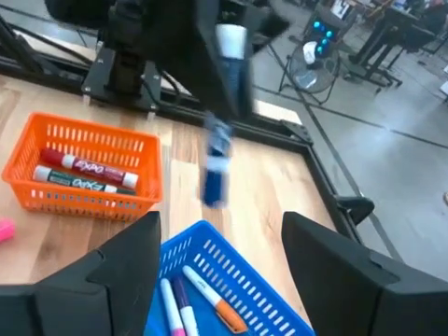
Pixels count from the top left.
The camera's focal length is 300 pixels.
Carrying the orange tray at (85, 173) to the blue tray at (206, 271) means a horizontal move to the right in the frame.
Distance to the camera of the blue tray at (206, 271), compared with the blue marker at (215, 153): farther.
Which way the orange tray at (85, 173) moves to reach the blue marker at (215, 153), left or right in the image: right.
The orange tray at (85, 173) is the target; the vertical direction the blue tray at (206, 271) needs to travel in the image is up.
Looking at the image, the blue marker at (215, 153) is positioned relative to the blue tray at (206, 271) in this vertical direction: up.
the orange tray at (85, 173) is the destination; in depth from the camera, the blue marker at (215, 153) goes farther
